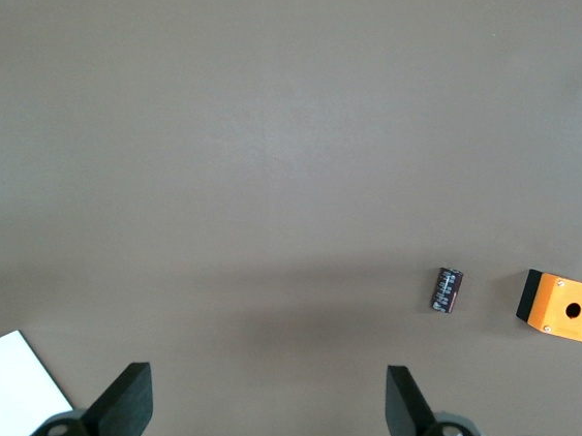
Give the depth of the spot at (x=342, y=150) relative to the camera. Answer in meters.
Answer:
0.573
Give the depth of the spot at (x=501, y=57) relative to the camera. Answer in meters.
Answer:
0.557
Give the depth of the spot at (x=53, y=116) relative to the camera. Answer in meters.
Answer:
0.580
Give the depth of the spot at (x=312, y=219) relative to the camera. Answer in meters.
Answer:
0.581
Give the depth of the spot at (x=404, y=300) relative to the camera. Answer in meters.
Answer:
0.586
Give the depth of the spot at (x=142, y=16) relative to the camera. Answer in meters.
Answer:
0.566
